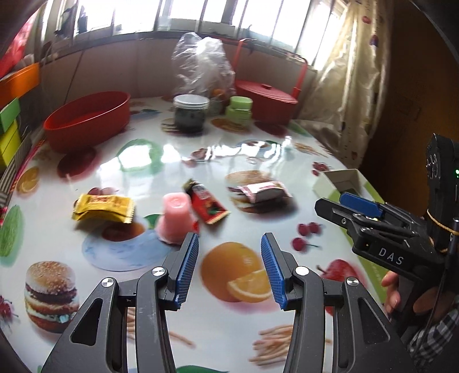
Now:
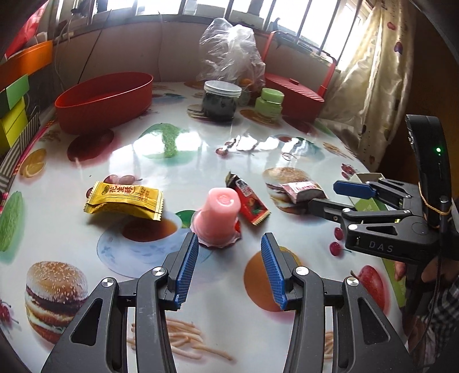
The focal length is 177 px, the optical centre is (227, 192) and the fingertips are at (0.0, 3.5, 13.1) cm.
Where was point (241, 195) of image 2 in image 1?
[197, 198]
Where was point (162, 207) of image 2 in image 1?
[133, 212]
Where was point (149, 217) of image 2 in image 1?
[121, 221]
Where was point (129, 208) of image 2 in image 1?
[106, 214]
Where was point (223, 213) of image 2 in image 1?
[175, 215]
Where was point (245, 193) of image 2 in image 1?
[202, 196]
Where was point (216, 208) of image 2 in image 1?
[169, 210]
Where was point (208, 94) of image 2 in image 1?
[178, 109]
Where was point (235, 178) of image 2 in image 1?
[194, 184]
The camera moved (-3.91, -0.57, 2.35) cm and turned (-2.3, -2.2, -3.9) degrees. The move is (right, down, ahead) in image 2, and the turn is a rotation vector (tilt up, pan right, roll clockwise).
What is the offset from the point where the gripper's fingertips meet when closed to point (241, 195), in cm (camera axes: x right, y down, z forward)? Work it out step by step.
Match in image 1: (197, 198)
Lens distortion: small
Corrected for the turn = (197, 198) rotated by (2.3, 2.2, 3.9) degrees = (204, 189)
Disparity in x = 204 - 241 = -37 px
Pixels from centre = 204 - 227 = -23 px
Depth = (focal length · move right - pixels from centre · move ahead) / disparity = (177 · (-3.91) - (-23) · 2.35) / (-37) = (-692.07 - (-54.05)) / (-37) = -638.02 / (-37) = 17.2 cm
Right of the camera = (x - centre x) · depth / focal length = (241 - 227) · 17.2 / 177 = 1.4 cm
Down from the camera = (y - centre y) · depth / focal length = (195 - 192) · 17.2 / 177 = 0.3 cm
Offset = (right, down, depth) - fingertips = (1.4, 0.3, 17.2) - (0.0, 3.5, 13.1) = (1.4, -3.2, 4.1) cm
Between the fingers? no
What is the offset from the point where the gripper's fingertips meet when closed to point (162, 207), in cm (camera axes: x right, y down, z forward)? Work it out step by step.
Match in image 1: (133, 212)
Lens distortion: too large to triangulate
Depth by eye ≈ 16.6 cm
Right of the camera ≈ -6.5 cm
Down from the camera ≈ 1.4 cm
Offset = (right, down, depth) - fingertips = (-6.5, 1.4, 16.6) - (0.0, 3.5, 13.1) = (-6.5, -2.1, 3.5) cm
Between the fingers? no
